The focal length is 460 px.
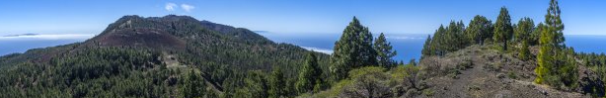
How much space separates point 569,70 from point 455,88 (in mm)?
17664

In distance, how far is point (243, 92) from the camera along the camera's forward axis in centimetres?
8097

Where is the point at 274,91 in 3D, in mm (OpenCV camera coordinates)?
(-4085, 6469, 70011)

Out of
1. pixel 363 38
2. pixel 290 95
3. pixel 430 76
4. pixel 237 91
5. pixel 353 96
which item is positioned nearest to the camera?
pixel 353 96

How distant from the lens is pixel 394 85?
112 ft

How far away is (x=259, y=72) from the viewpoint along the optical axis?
263ft

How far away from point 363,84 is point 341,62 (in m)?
24.1

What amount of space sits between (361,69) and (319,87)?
18.5 m

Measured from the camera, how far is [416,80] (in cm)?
3620

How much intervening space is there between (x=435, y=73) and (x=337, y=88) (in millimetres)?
9947

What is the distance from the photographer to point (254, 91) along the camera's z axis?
257 feet

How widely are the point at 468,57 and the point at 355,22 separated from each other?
44.9 feet

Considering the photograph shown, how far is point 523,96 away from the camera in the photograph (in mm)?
28615

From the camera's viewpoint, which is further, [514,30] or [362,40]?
[514,30]

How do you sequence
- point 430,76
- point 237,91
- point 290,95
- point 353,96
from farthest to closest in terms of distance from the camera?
point 237,91
point 290,95
point 430,76
point 353,96

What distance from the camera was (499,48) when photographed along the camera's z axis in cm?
6282

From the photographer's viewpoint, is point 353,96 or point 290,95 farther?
point 290,95

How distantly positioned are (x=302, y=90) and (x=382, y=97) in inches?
1272

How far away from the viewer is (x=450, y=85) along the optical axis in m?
32.8

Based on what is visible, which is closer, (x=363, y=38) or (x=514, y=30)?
(x=363, y=38)

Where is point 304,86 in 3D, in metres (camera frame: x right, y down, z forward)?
(0.35, 5.06, 61.62)

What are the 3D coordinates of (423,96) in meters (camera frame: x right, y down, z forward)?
(8.02, 3.13, 29.51)

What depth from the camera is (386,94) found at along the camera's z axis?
1230 inches
